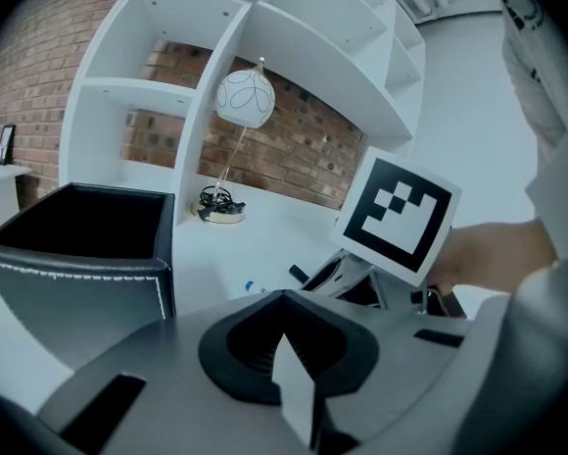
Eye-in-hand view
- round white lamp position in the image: (244, 98)
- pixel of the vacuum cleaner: Vacuum cleaner not found
